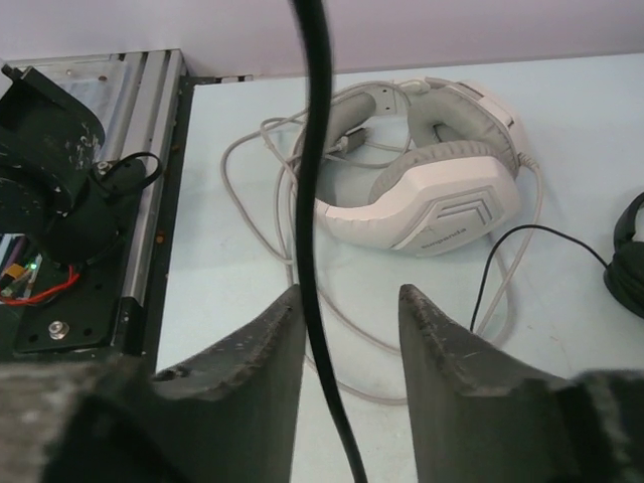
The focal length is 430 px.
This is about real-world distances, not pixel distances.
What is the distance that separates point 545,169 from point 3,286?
0.505 meters

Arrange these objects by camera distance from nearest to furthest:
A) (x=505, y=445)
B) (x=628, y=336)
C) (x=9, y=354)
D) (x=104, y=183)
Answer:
1. (x=505, y=445)
2. (x=628, y=336)
3. (x=9, y=354)
4. (x=104, y=183)

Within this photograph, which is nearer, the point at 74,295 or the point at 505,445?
the point at 505,445

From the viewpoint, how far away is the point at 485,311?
13.48 inches

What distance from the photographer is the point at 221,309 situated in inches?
14.16

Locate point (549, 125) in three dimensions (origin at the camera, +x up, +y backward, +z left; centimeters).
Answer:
(13.0, -46.5, -25.5)

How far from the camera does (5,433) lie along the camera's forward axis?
33 millimetres

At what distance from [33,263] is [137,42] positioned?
332 mm

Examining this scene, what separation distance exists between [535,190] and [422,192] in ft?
0.585

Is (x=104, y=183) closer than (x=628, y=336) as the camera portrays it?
No

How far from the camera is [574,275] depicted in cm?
35.5

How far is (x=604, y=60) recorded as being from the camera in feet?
1.746

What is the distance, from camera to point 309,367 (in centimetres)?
32.6

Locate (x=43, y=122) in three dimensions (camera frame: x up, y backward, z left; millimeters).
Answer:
(78, -293, 180)

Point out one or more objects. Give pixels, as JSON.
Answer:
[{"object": "black cable", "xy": [311, 151]}]

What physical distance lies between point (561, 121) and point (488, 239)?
7.92 inches

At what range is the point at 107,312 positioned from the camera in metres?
0.353

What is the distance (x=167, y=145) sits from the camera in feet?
1.577
